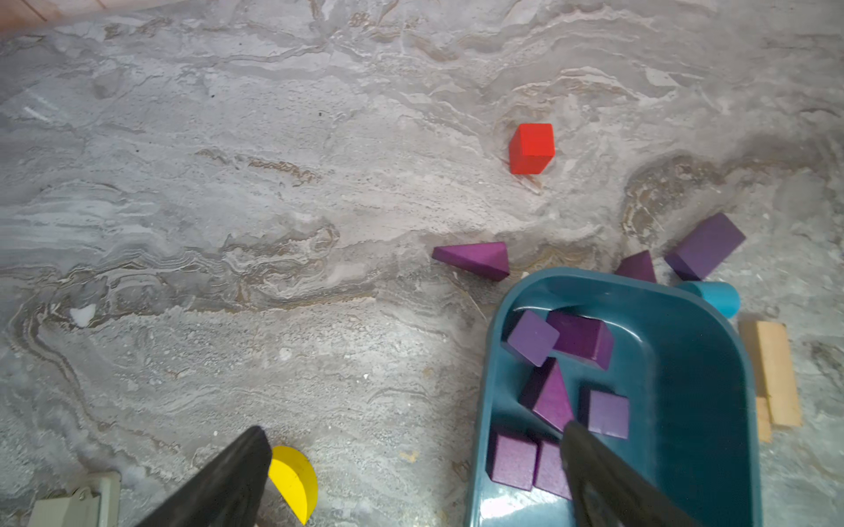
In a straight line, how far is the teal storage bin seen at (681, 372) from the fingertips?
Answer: around 23.4 centimeters
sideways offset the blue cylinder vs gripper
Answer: right by 23.6 centimeters
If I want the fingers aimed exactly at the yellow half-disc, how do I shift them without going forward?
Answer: left by 8.6 centimeters, down by 12.3 centimeters
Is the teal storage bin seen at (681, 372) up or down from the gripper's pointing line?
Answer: down
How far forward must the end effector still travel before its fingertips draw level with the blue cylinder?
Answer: around 13.3 centimeters
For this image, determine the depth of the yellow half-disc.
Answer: around 20.7 centimeters
